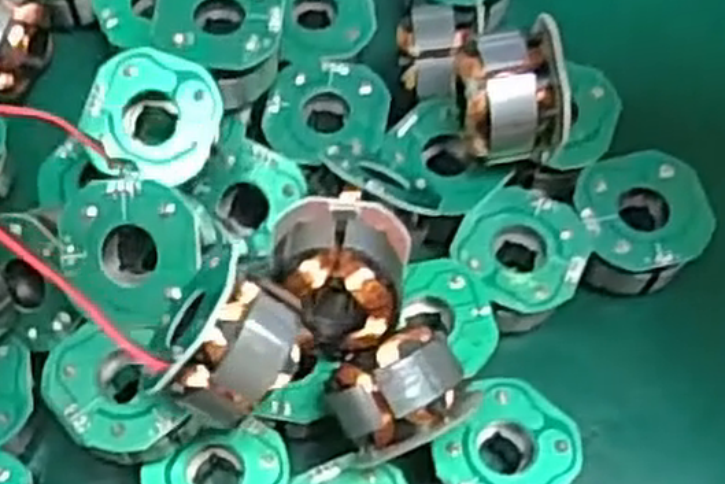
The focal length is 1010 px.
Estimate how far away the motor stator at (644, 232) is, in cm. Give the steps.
Edges: (644, 151), (644, 295)
Actual size: about 3.6 cm
Apparent size = 295 - 151 = 144 px
Depth = focal length * actual size / apparent size = 1010 * 3.6 / 144 = 25.2 cm
